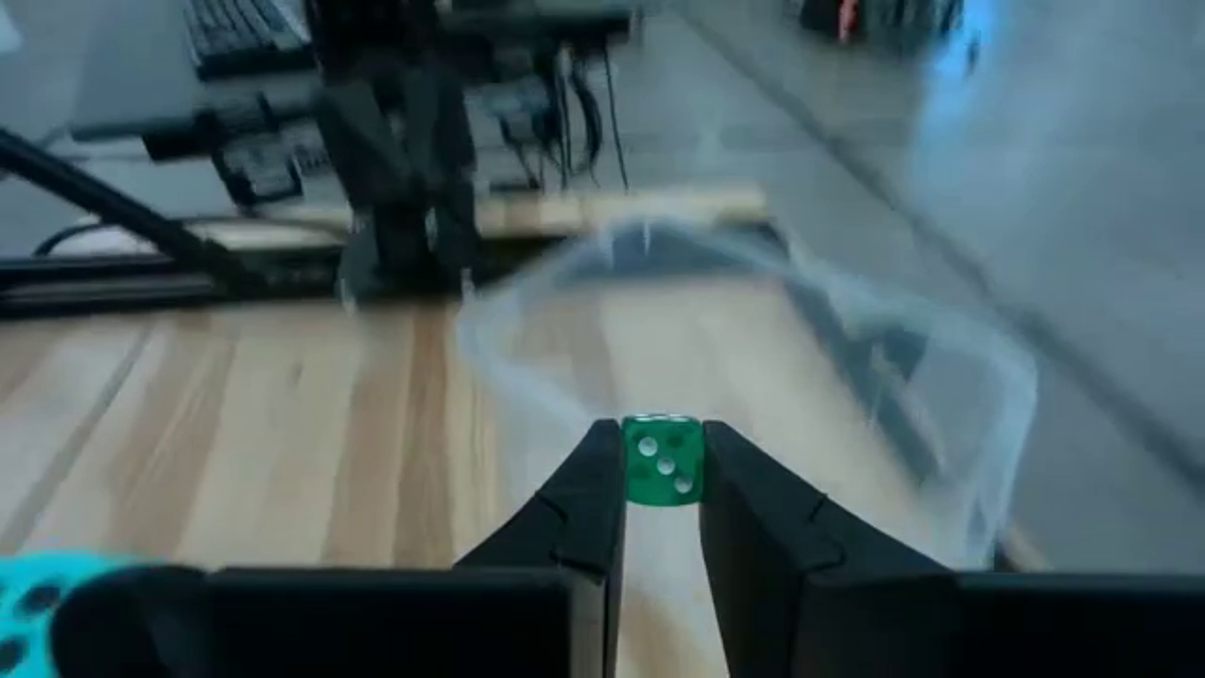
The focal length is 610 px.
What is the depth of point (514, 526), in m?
0.07
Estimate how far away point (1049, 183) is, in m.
2.77
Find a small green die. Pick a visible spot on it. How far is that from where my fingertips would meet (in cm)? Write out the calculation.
Where the fingertips would meet: at (662, 445), depth ~ 10.9 cm
Small green die: at (663, 435), depth ~ 10.5 cm
Forward = object depth - fingertip depth = 10.5 - 10.9 = -0.4 cm
Right of the fingertips ~ 0.0 cm
Down from the fingertips ~ -0.2 cm
Distance = sqrt(forward**2 + right**2 + down**2) = sqrt((-0.4)**2 + 0.0**2 + (-0.2)**2) = 0.4 cm
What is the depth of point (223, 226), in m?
0.64
